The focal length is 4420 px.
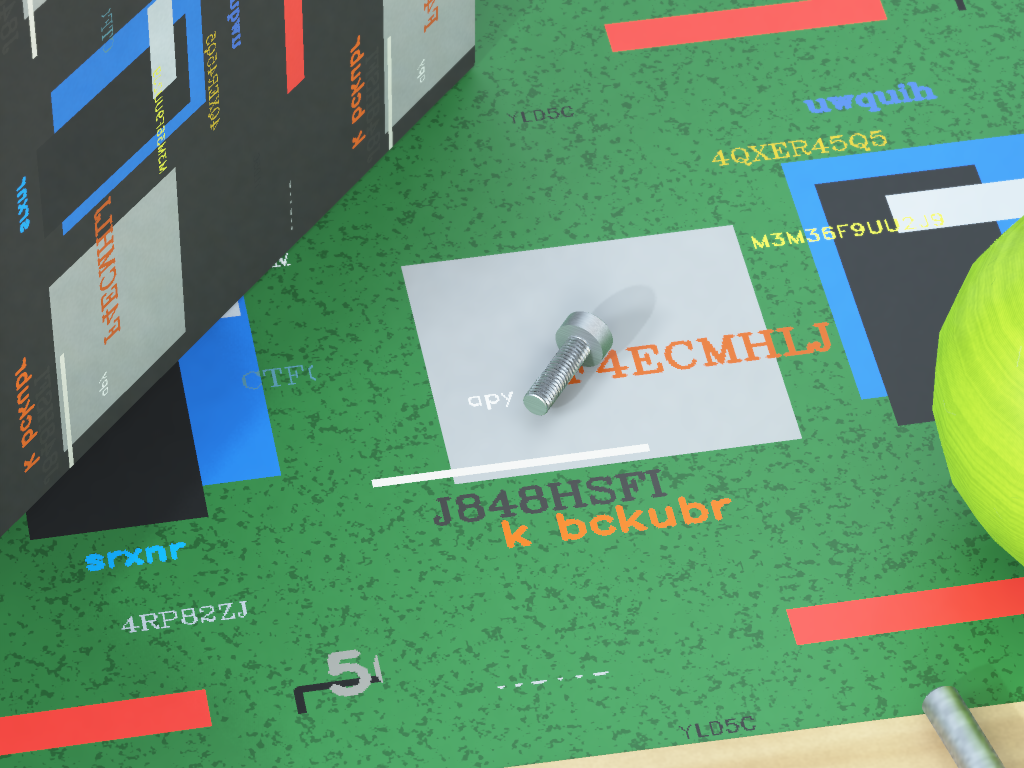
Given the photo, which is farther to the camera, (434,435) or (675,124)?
(675,124)

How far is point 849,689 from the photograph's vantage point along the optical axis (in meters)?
0.736

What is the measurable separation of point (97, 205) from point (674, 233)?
0.124 m

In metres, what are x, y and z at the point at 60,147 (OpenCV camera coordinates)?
(-0.074, -0.039, 0.720)

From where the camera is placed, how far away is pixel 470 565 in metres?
0.755

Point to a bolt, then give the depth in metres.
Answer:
(574, 352), 0.781 metres

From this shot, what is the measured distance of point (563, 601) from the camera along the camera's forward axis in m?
0.749

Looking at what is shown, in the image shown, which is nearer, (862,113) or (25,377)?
(25,377)

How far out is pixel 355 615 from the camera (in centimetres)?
74.7

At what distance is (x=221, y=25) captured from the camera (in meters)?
0.751

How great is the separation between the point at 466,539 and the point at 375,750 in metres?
0.049

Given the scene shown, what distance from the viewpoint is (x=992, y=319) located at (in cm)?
72.0

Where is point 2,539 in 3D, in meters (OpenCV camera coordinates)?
(-0.087, 0.027, 0.758)

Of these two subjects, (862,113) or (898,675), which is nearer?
(898,675)

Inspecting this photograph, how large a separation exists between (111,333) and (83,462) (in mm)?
25

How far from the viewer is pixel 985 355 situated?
719mm

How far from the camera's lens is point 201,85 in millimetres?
753

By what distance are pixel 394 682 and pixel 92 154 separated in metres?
0.101
